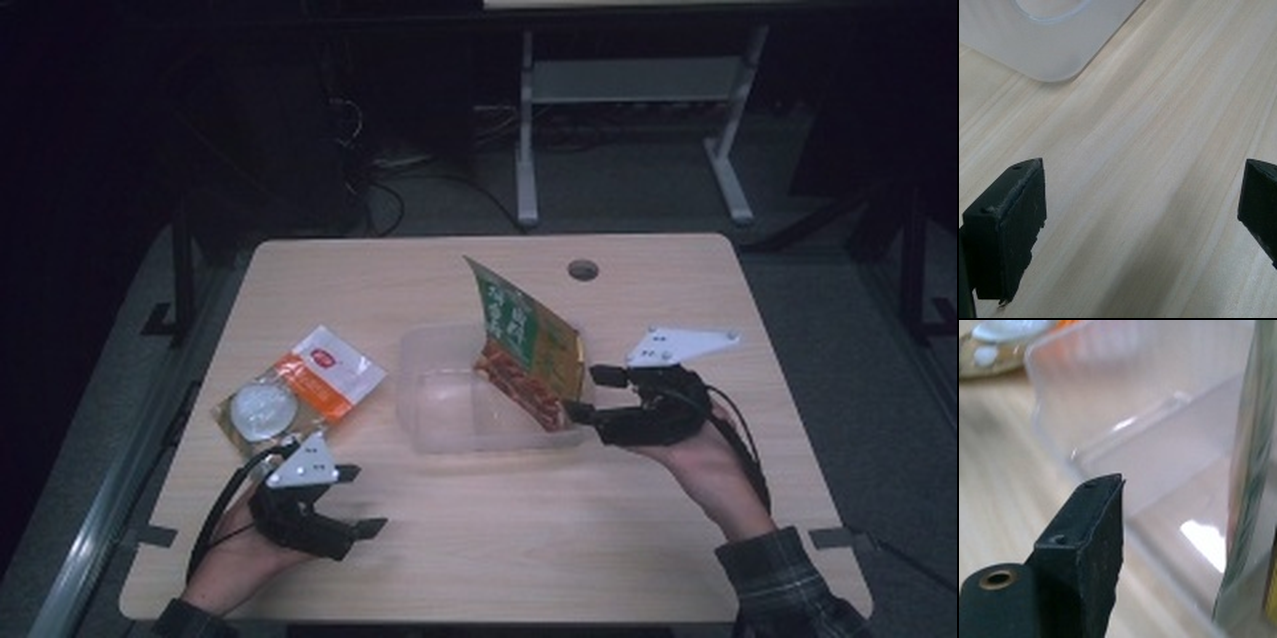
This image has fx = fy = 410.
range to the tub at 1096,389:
31 cm.
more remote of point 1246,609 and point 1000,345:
Point 1000,345.
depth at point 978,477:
33 cm.
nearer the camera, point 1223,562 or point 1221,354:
Point 1223,562.
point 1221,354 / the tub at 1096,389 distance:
10 cm.
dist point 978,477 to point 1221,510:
19 cm.
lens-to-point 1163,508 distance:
28 cm.
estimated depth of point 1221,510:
27 cm.
